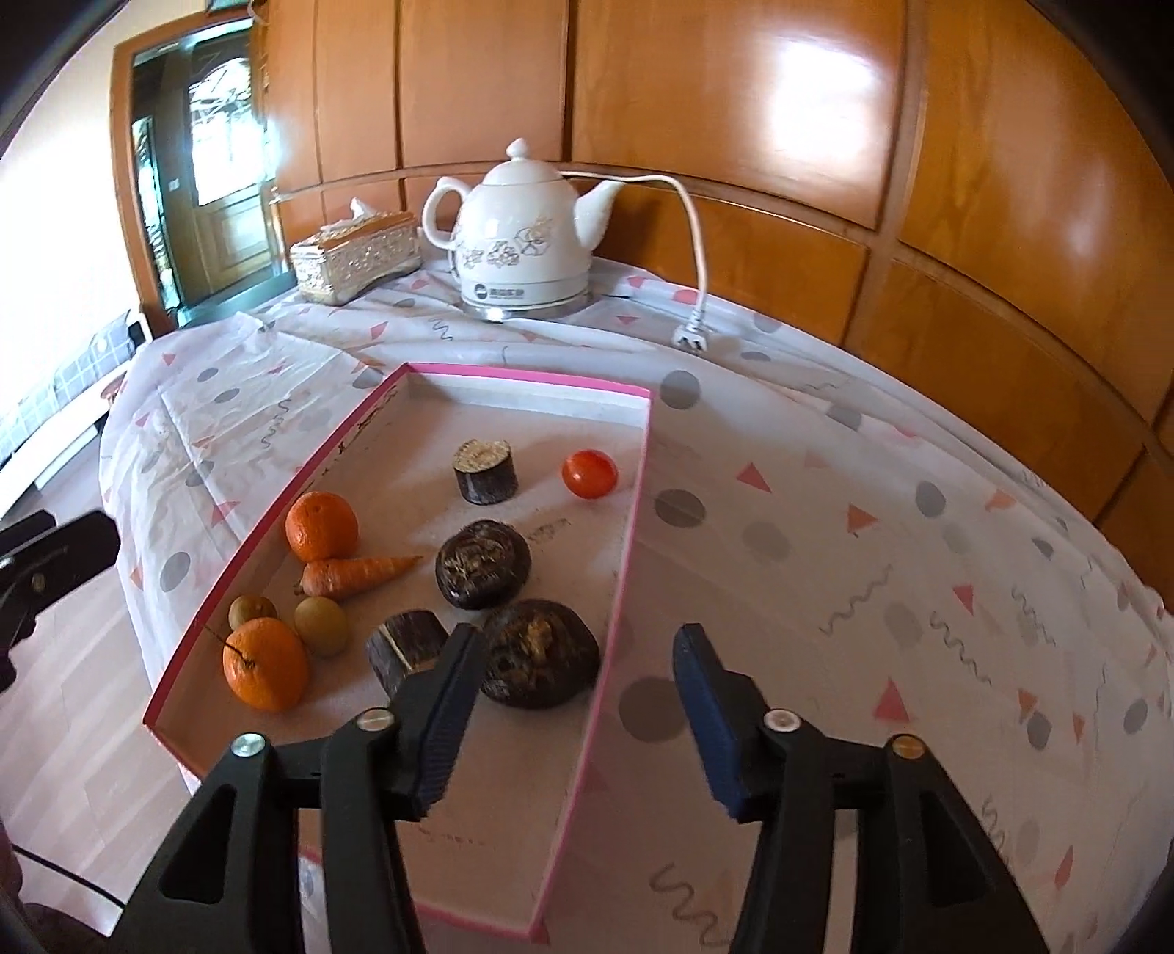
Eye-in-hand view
Input: Moving the carrot toward the dark round fruit at (540, 661): is that a move to the left or to the right in this view?
Output: Right.
Input: For moving the white kettle to the dark round fruit at (540, 661), state the direction in the image: up or down.
Output: Down.
Input: From the camera's view, does the small red tomato at (589, 474) sit to the right or to the left of the tissue box at (356, 254)?
Output: Right.
Input: With the small red tomato at (589, 474) as the fixed target, is the dark round fruit at (540, 661) moved down or up in the image?
Output: Up.
